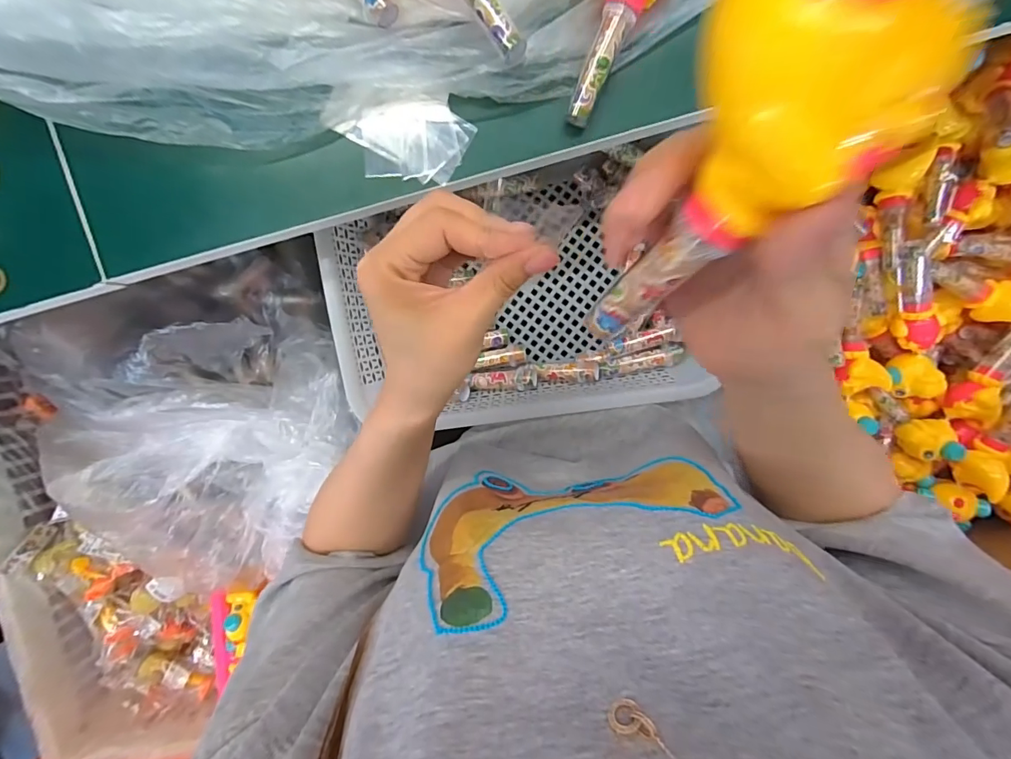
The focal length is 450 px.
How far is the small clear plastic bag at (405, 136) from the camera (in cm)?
33.4
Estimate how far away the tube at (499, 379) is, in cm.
45.9
